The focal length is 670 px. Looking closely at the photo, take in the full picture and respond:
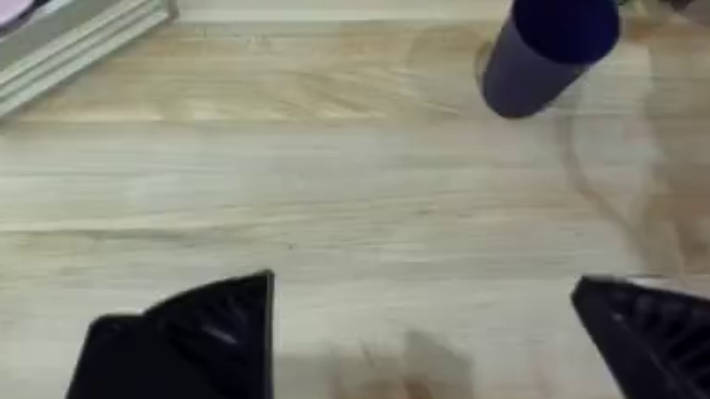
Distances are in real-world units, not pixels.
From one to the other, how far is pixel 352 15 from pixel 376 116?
97 mm

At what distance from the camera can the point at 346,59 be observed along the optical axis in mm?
580

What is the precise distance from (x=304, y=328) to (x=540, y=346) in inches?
7.06

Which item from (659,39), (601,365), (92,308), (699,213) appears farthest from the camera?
(659,39)

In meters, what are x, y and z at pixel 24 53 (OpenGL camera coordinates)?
(-0.269, 0.119, -0.526)

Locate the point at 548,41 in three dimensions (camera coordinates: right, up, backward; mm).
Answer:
(151, 125, -562)

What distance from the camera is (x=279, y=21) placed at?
1.921ft

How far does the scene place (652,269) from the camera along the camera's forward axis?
55.0 centimetres

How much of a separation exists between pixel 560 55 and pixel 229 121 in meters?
0.269

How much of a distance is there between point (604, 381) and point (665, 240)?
127mm

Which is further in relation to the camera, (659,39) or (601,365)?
(659,39)

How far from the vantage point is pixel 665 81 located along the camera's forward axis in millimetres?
610

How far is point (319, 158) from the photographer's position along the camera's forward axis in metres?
0.547

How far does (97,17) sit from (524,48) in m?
0.339

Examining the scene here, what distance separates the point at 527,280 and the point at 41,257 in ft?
1.244

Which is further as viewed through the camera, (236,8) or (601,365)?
(236,8)

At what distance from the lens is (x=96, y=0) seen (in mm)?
538

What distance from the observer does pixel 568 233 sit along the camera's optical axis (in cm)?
55.3

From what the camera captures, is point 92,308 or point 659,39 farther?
point 659,39

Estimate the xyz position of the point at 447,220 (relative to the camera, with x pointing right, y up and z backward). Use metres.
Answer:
(0.072, -0.017, -0.543)

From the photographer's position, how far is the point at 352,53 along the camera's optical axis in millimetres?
583

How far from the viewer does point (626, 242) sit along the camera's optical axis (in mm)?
556

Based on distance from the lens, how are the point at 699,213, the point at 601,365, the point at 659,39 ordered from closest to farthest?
the point at 601,365 → the point at 699,213 → the point at 659,39
